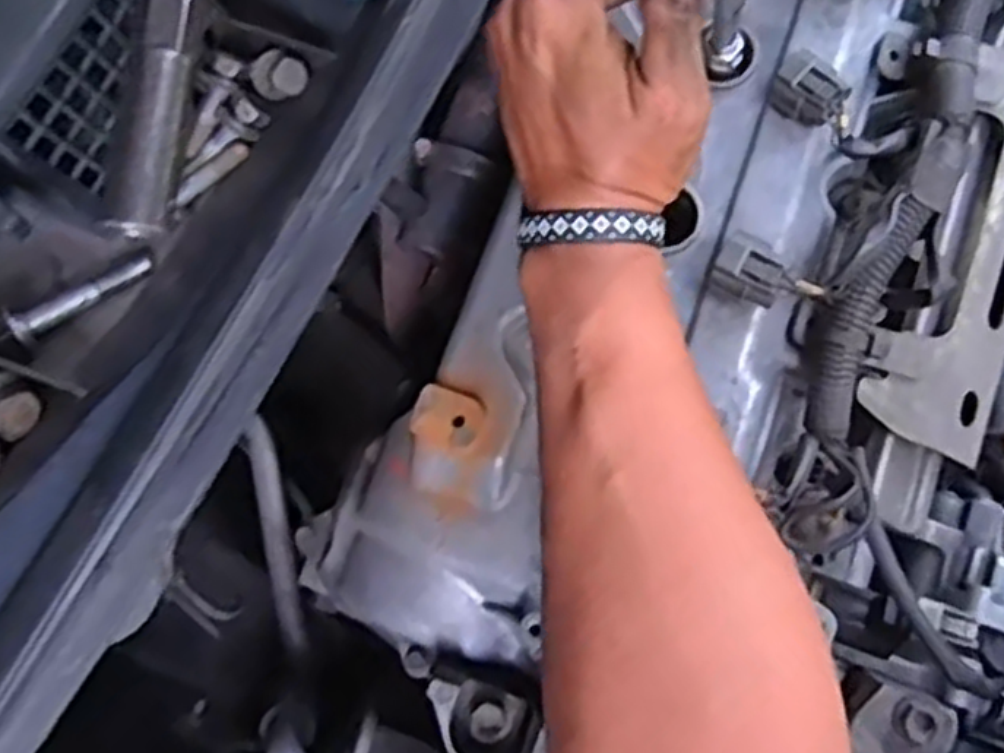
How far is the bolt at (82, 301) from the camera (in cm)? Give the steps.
Edge pixels: (7, 336), (153, 269)
Real size ≈ 4.2 cm
Size in the image = √((153 - 7)² + (336 - 269)²) = 161 px
Focal length ≈ 990 px
Depth = focal length · real size / size in the image = 990 · 4.2 / 161 = 25.8 cm
